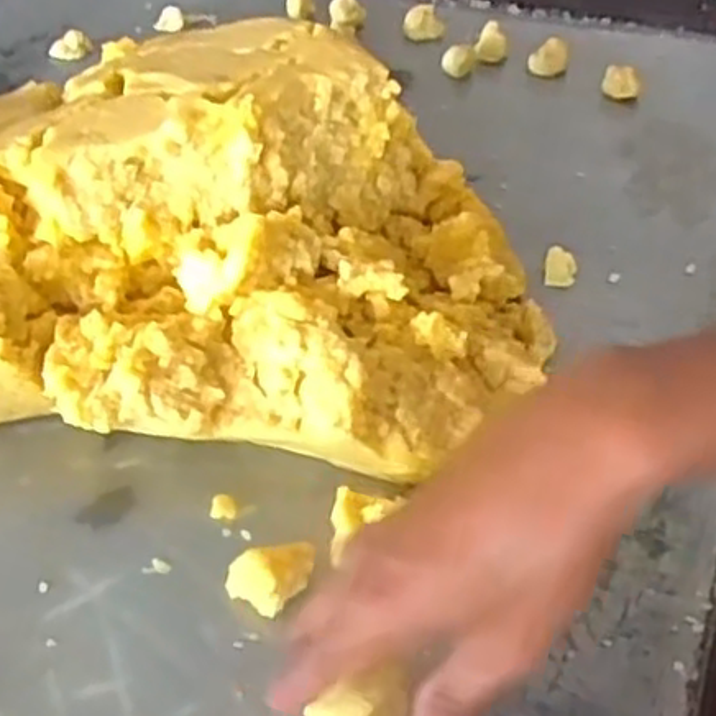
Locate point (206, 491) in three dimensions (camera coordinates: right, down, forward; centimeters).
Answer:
(-6.6, 5.8, 43.4)

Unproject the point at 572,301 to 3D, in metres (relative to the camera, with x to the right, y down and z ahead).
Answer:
(0.107, -0.028, 0.529)

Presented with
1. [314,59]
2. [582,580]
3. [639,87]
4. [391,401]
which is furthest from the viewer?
[639,87]

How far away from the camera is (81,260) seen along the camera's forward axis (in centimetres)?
45.5

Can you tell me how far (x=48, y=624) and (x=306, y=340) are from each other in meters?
0.154

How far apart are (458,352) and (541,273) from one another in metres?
0.126

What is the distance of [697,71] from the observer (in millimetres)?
681

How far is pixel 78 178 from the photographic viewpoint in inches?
17.21

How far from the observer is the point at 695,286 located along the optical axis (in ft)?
1.755

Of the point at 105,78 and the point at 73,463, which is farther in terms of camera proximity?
the point at 105,78

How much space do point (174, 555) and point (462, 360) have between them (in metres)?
0.146

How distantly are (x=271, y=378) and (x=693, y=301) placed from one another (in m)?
0.229

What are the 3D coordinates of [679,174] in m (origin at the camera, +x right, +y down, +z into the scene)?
(0.178, -0.101, 0.599)

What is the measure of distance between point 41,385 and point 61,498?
0.050 meters

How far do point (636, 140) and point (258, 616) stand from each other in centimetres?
38.1

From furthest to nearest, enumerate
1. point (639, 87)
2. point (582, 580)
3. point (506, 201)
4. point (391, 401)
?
point (639, 87)
point (506, 201)
point (391, 401)
point (582, 580)

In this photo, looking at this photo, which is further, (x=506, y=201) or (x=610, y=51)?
(x=610, y=51)

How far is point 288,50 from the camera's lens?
47.4cm

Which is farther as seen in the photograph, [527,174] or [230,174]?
[527,174]

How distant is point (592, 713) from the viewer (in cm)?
36.5

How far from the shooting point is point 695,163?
0.604 meters

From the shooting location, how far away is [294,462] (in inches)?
17.45

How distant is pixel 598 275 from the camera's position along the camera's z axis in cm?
54.1
